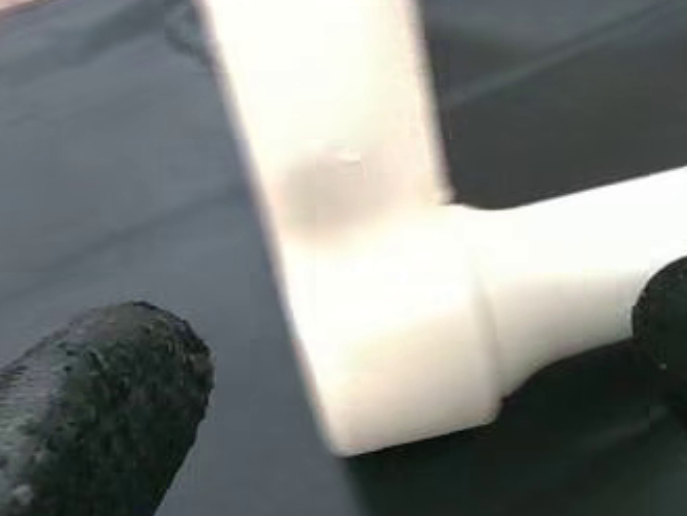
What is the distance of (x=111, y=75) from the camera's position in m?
0.495

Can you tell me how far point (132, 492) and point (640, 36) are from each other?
34.6 centimetres

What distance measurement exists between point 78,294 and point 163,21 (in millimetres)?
342

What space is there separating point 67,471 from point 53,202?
0.301m

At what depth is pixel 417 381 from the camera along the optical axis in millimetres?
168

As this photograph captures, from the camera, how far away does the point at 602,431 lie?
0.571 feet

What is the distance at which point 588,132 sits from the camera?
297mm

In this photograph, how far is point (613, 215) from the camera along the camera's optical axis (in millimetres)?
173

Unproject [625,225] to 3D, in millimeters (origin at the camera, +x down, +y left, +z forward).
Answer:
(-7, -58, 171)

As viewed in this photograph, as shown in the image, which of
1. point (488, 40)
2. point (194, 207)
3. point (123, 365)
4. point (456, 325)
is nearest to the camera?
point (123, 365)

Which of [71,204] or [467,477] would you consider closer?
[467,477]

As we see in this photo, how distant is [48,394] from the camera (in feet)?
0.244

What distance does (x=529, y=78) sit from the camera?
35.5cm

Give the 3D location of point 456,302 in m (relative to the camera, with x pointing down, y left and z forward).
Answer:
(0.009, -0.022, 0.163)

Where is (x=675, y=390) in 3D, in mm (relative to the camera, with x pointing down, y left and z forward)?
(15, -38, 94)

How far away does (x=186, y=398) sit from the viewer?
0.317 ft

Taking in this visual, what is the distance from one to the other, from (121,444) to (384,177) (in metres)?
0.095

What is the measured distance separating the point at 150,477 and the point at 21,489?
0.073 feet

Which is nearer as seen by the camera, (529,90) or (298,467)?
(298,467)

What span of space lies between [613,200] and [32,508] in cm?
14.1

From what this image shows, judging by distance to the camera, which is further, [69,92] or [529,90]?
[69,92]

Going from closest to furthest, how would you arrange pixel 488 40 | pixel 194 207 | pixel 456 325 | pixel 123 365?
pixel 123 365 < pixel 456 325 < pixel 194 207 < pixel 488 40

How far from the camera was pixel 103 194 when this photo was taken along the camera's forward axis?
0.348 meters
